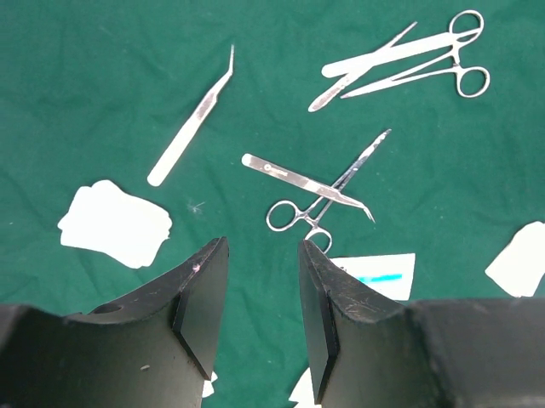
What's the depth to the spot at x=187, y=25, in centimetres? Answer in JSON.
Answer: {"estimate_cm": 23}
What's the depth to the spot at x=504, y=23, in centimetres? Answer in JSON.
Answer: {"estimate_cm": 26}
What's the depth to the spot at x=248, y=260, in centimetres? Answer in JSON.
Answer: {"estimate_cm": 29}
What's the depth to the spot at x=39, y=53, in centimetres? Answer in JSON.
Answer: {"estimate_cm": 22}
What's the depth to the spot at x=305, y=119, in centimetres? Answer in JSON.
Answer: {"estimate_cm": 26}
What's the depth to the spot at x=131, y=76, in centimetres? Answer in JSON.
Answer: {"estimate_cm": 24}
